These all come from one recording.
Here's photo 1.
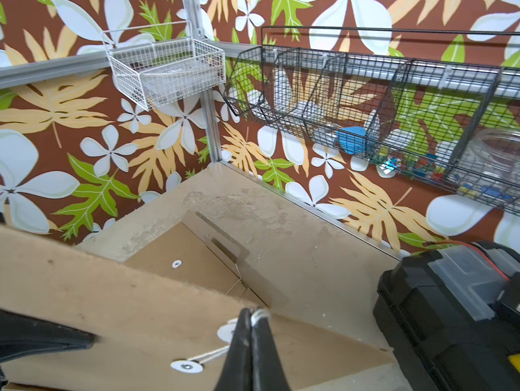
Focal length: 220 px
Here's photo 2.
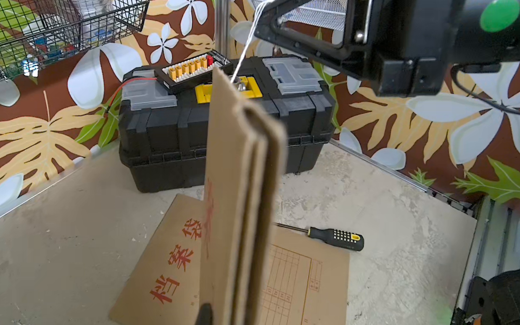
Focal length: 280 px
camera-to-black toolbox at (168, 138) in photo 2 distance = 0.481 m
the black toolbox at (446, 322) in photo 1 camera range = 0.298 m
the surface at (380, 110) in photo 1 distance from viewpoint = 0.470 m
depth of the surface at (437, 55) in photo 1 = 0.374 m
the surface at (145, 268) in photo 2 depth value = 0.462 m
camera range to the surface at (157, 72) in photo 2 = 0.507 m
